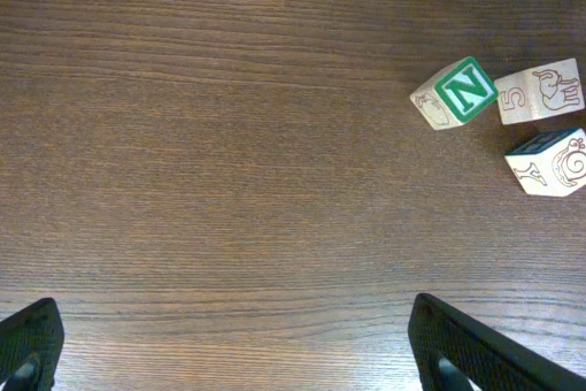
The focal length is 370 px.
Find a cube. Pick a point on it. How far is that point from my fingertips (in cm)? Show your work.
Where the fingertips would meet: at (235, 317), depth ≈ 9.5 cm
Cube: at (555, 162), depth ≈ 22.0 cm
Forward = object depth - fingertip depth = 22.0 - 9.5 = 12.5 cm
Right of the fingertips ≈ 19.0 cm
Down from the fingertips ≈ -4.7 cm
Distance = √(forward² + right² + down²) = √(12.5² + 19.0² + (-4.7)²) = 23.2 cm
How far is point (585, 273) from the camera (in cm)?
25.3
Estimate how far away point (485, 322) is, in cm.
25.4
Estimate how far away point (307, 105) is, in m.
0.248
